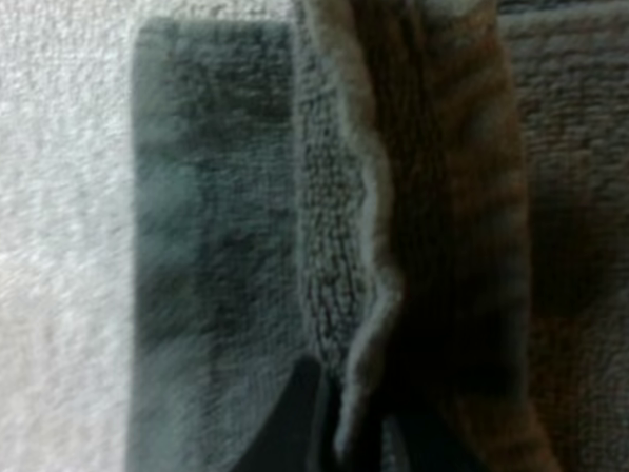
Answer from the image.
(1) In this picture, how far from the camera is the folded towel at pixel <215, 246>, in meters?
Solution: 0.142
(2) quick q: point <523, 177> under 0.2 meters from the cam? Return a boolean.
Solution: True
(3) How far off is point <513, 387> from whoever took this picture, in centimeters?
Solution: 12.6
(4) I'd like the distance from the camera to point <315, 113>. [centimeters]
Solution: 11.2
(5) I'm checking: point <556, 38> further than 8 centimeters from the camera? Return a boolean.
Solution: True
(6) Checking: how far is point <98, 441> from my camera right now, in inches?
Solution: 6.8
